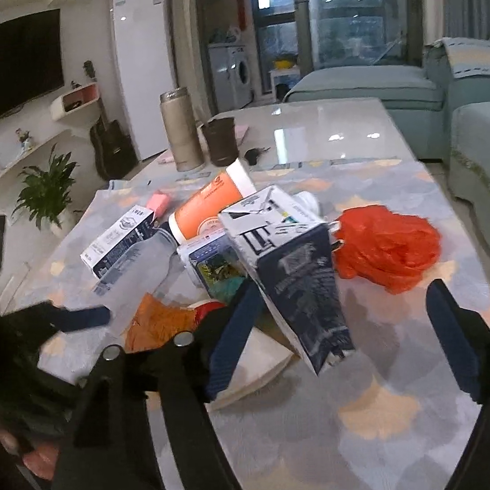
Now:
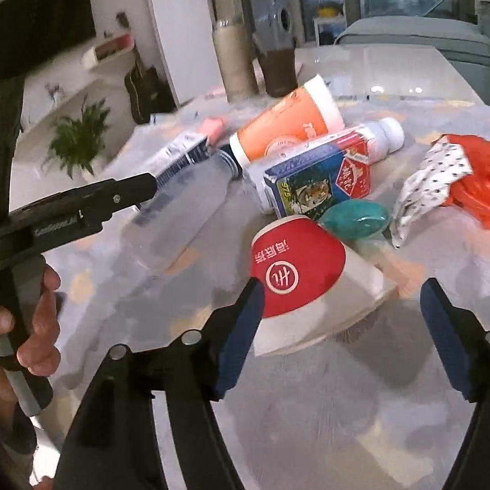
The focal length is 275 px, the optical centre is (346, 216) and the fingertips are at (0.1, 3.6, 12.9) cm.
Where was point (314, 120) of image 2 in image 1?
[235, 201]
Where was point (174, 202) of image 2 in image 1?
[125, 276]
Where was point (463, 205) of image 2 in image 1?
[366, 275]
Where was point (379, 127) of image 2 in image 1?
[294, 202]
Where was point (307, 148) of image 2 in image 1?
[224, 231]
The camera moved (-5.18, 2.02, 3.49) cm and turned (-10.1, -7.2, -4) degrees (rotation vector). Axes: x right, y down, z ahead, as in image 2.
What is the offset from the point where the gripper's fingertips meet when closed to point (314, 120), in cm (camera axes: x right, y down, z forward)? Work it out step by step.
Match in image 1: (235, 201)
Lens distortion: too large to triangulate
Estimated depth ≈ 26.8 cm
Right of the camera ≈ -3.2 cm
Down from the camera ≈ -9.8 cm
Offset = (right, down, depth) - fingertips = (-3.2, -9.8, 26.8) - (0.1, 3.6, 12.9) = (-3.3, -13.4, 13.9) cm
If I closed now, would that point be between the fingertips? no
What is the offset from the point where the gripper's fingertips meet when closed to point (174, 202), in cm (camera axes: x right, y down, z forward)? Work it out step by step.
Match in image 1: (125, 276)
Lens distortion: too large to triangulate
Estimated depth ≈ 20.9 cm
Right of the camera ≈ -15.1 cm
Down from the camera ≈ -1.2 cm
Offset = (right, down, depth) - fingertips = (-15.1, -1.2, 20.9) - (0.1, 3.6, 12.9) = (-15.2, -4.8, 8.0) cm
If I closed now, would that point be between the fingertips? no
